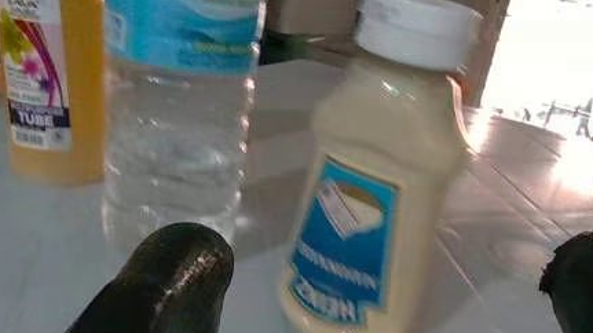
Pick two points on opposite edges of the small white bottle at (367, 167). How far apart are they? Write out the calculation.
Physical size ≈ 4.8 cm
Edge pixels: (317, 152), (445, 191)
Size in the image = √((445 − 317)² + (191 − 152)²) = 134 px
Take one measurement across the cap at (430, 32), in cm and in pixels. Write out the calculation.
Physical size ≈ 3.8 cm
Edge pixels: (362, 15), (474, 43)
Size in the image = √((474 − 362)² + (43 − 15)²) = 115 px
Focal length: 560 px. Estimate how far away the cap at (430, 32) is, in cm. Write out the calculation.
Distance from the camera = focal length × physical size / size in the image = 560 × 3.8 / 115 = 18.5 cm
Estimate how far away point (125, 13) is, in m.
0.196
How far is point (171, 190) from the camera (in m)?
0.227
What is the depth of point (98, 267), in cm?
24.9
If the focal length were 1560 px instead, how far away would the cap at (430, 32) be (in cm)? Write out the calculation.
Distance from the camera = focal length × physical size / size in the image = 1560 × 3.8 / 115 = 51.5 cm
